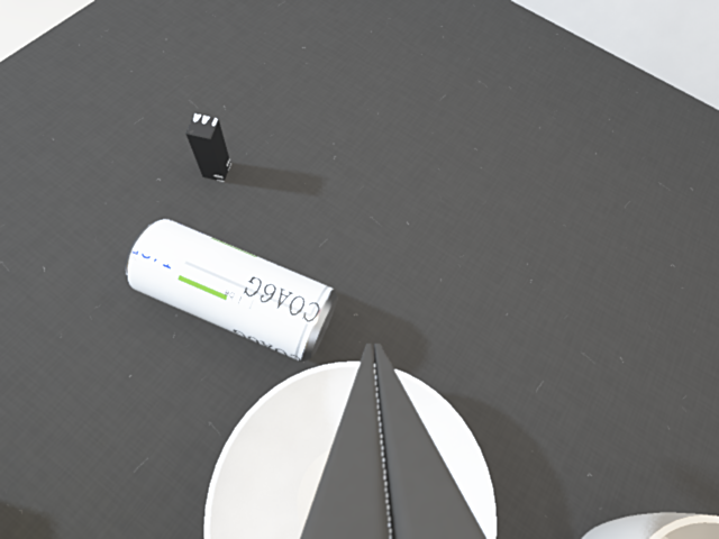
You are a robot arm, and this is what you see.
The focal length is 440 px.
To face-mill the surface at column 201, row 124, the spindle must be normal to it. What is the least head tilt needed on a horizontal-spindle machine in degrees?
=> 90°.
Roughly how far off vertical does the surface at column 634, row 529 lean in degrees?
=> 5°.
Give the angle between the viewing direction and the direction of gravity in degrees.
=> 24°.
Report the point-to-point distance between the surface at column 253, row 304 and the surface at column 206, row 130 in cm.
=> 13.6 cm.
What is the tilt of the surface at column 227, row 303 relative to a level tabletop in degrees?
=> 37°.
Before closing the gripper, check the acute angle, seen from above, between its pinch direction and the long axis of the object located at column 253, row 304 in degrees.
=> 23°.
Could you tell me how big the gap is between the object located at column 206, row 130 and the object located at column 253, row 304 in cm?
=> 5.9 cm.
